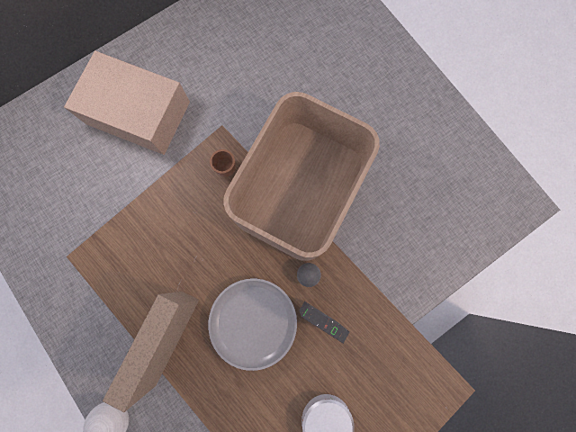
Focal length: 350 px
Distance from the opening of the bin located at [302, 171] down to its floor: 10.6cm
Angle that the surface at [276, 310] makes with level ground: 0 degrees
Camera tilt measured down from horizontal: 80 degrees
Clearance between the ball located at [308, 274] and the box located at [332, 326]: 2.6cm
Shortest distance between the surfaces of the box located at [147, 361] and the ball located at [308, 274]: 18.1cm
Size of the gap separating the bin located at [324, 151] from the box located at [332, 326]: 7.3cm
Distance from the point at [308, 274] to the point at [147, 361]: 28.0cm
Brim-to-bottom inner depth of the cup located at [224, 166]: 3.1cm
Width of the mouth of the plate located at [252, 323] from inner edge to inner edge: 14.8cm
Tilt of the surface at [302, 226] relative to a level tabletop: 0 degrees
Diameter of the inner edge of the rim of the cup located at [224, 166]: 3.8cm
